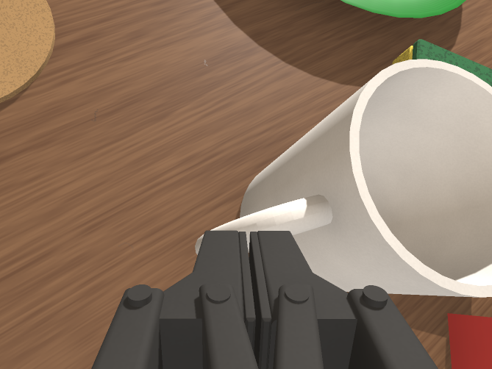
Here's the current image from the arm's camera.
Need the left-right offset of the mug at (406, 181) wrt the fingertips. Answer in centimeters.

Right 8.2 cm

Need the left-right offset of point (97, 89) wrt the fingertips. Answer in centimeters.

Left 7.6 cm

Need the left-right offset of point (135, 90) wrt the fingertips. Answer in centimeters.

Left 5.6 cm

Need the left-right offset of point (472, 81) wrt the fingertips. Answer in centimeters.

Right 7.8 cm

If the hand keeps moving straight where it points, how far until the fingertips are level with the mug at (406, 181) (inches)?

2.9 in

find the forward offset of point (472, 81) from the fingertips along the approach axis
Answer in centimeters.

3.9 cm

